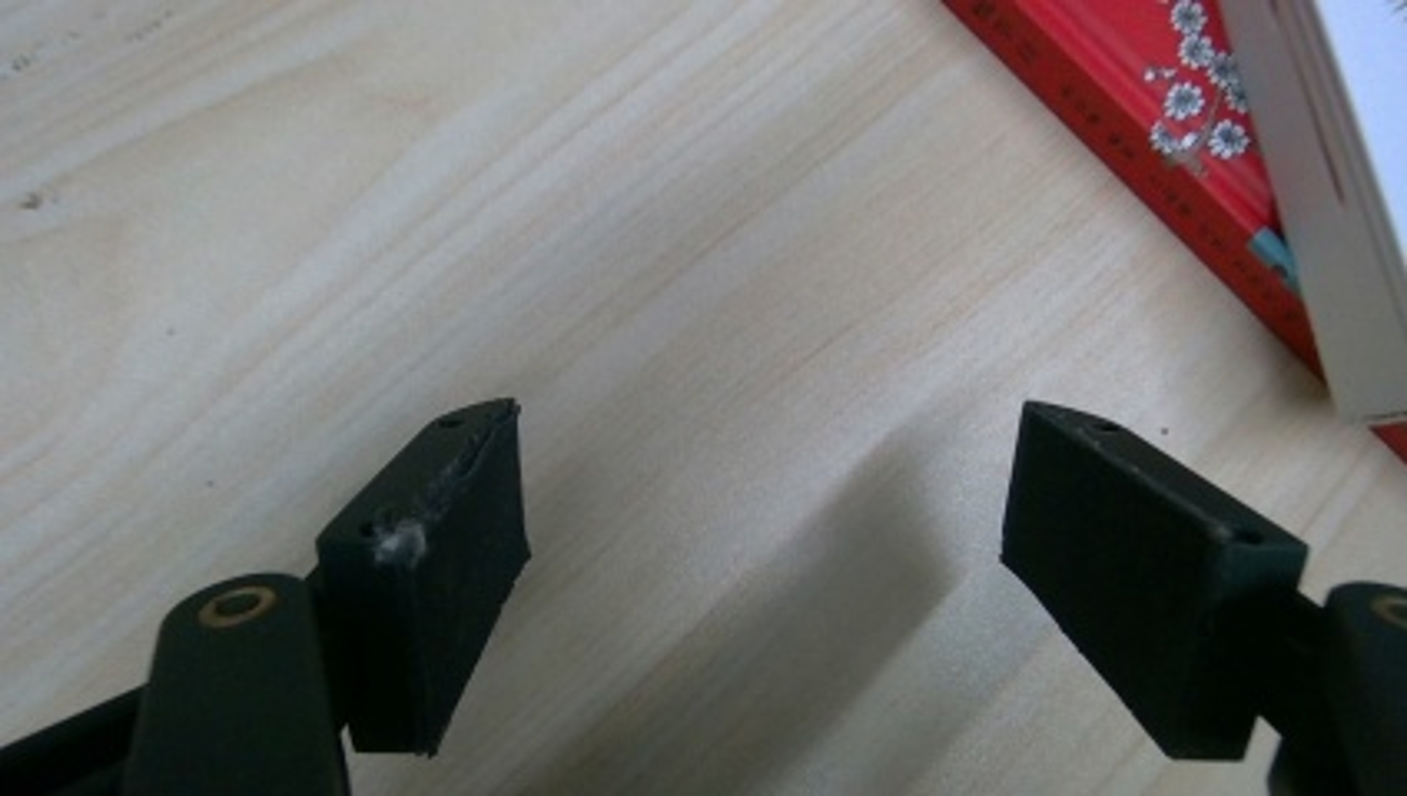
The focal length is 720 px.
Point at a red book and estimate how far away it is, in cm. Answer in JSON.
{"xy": [1126, 64], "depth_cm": 12.8}
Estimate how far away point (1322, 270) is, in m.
0.118
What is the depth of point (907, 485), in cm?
11.9
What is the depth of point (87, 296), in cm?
11.1
